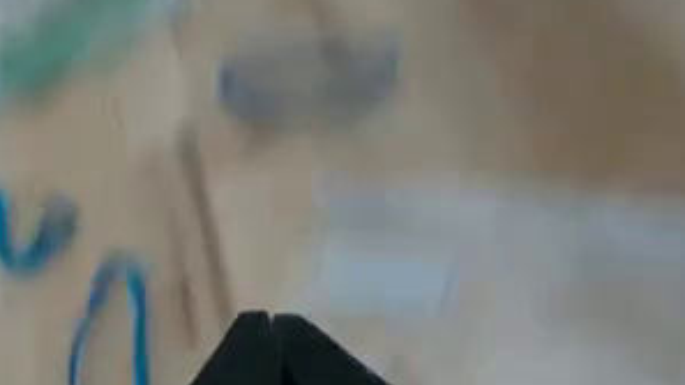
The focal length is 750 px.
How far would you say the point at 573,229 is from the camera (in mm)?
258

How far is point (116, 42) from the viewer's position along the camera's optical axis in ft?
1.208

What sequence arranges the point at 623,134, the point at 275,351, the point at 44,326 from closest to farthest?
the point at 275,351
the point at 623,134
the point at 44,326

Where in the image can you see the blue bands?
(114, 351)

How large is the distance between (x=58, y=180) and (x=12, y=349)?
0.083m

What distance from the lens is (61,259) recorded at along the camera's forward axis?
31.3cm

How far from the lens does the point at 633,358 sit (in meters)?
0.233

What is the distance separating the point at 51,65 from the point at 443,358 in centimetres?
25.1

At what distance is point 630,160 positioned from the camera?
0.864 feet

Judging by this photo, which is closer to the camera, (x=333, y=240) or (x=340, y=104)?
(x=333, y=240)

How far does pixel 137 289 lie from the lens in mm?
294

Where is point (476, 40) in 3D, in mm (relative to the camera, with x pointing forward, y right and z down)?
(304, 49, -58)

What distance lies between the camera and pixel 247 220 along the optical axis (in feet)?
0.967

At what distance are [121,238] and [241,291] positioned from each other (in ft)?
0.214

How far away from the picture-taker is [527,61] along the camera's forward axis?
0.963ft

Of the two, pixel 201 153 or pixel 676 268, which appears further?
pixel 201 153

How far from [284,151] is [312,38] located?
0.057m

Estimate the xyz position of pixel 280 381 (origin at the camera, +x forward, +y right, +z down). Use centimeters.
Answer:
(8.2, -0.7, 2.1)
